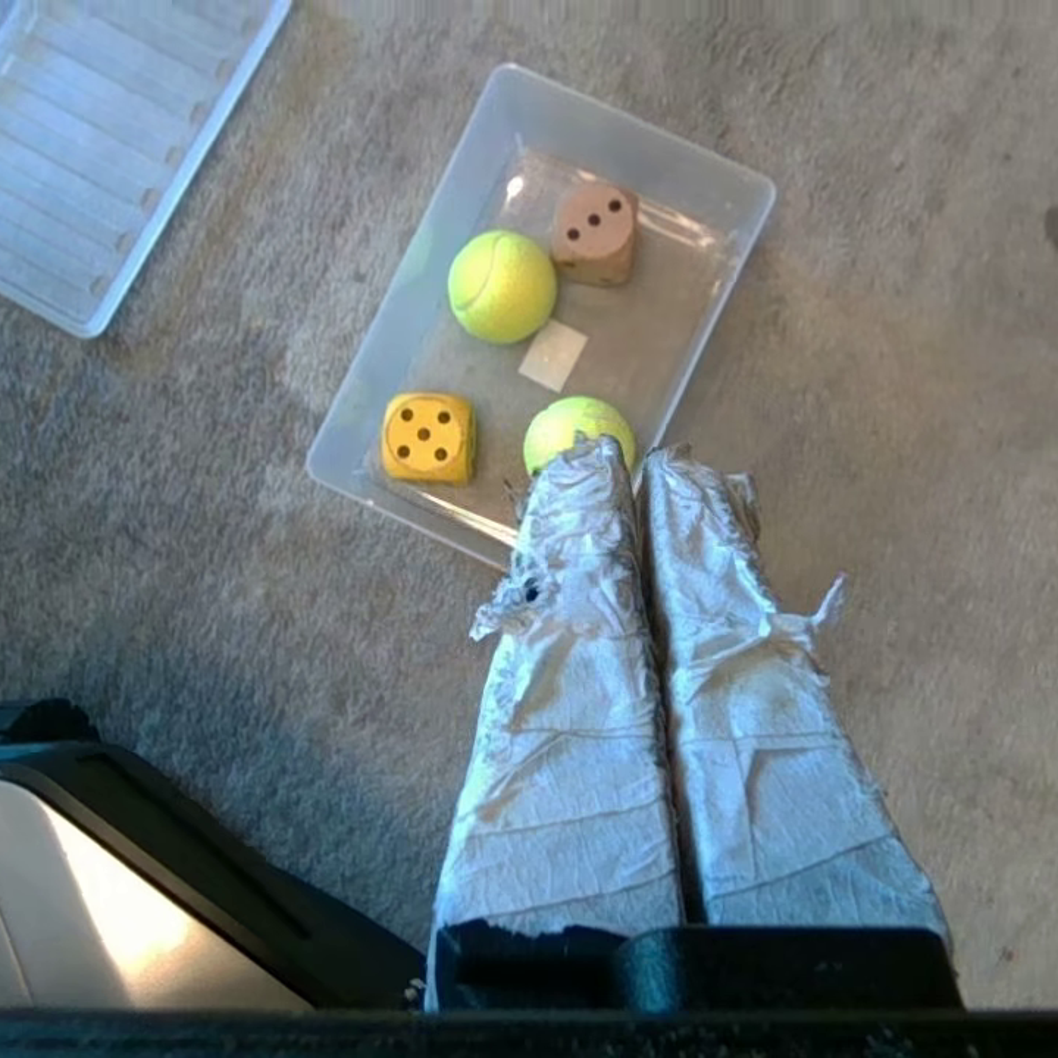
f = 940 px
Determine whether the fuzzy yellow-green tennis ball at column 498, row 269 is wider than 3 centimetres.
yes
Find the distance between the fuzzy yellow-green tennis ball at column 498, row 269 and the camera. Answer in a sentence.
From where the picture was taken, the fuzzy yellow-green tennis ball at column 498, row 269 is about 54.3 centimetres away.
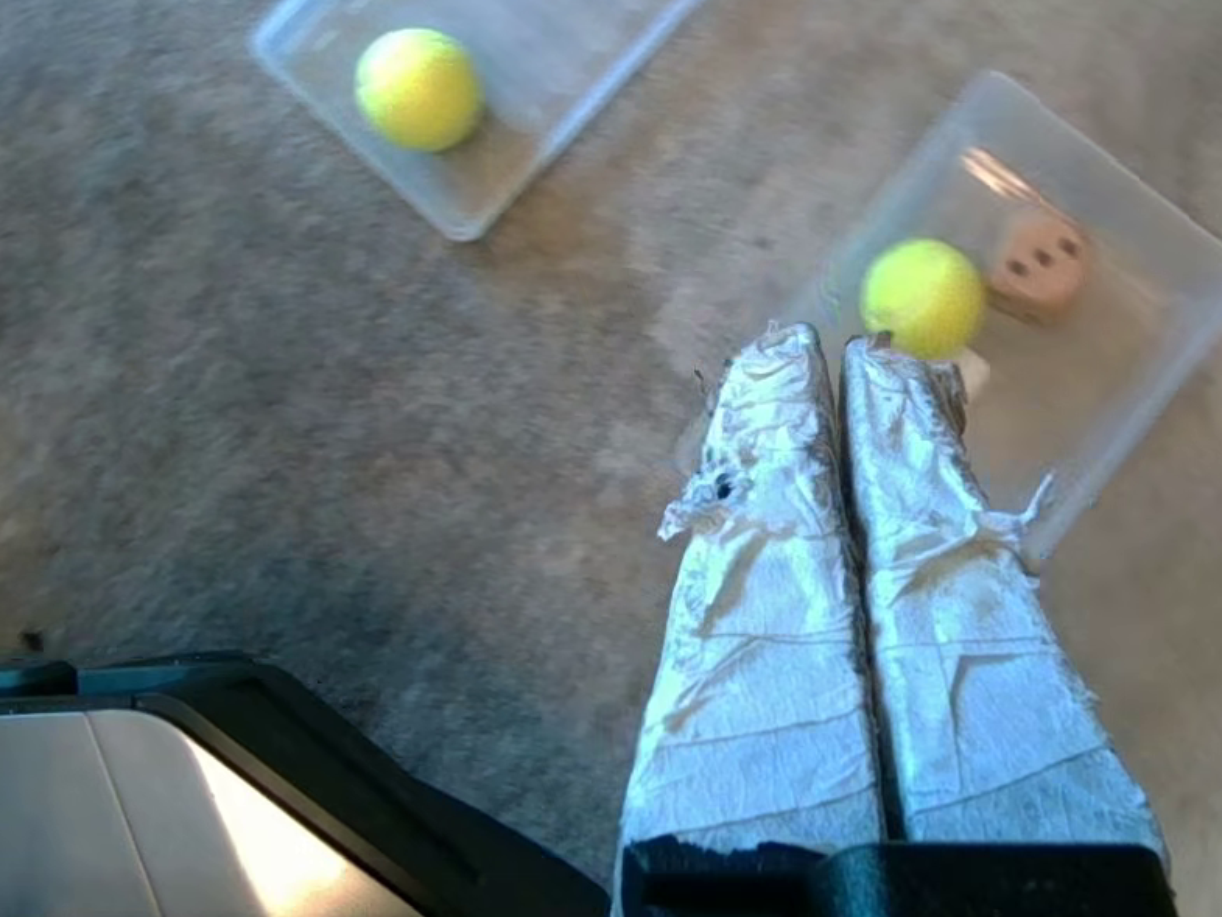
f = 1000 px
Find the distance between the fuzzy yellow-green tennis ball at column 419, row 92 and the camera. Answer in a sentence.
From where the picture was taken, the fuzzy yellow-green tennis ball at column 419, row 92 is about 53.5 centimetres away.
